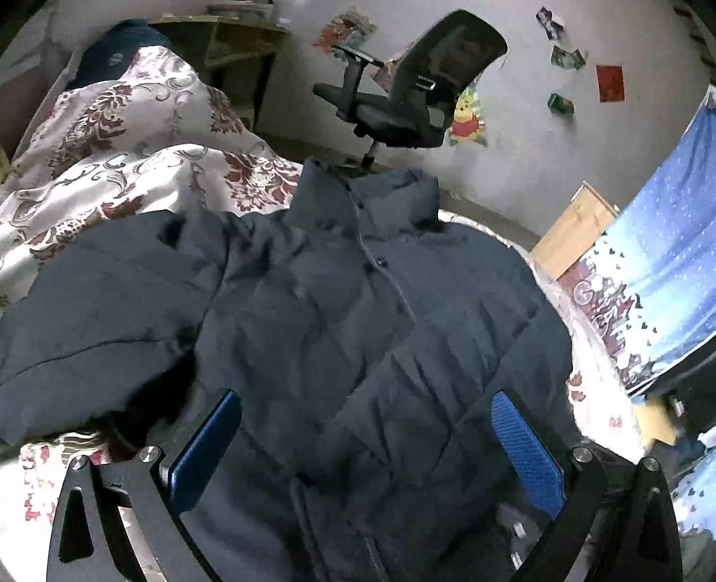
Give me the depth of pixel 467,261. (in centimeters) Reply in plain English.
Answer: From where the picture was taken, pixel 467,261 is about 37.8 centimeters away.
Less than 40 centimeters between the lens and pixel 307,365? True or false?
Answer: True
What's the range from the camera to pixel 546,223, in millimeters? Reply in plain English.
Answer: In this image, the depth of pixel 546,223 is roughly 2169 millimeters.
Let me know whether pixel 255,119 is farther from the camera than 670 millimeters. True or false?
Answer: True
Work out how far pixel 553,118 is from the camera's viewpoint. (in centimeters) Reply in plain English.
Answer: The depth of pixel 553,118 is 146.8 centimeters.
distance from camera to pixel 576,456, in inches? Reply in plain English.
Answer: Looking through the camera, pixel 576,456 is about 2.2 inches away.
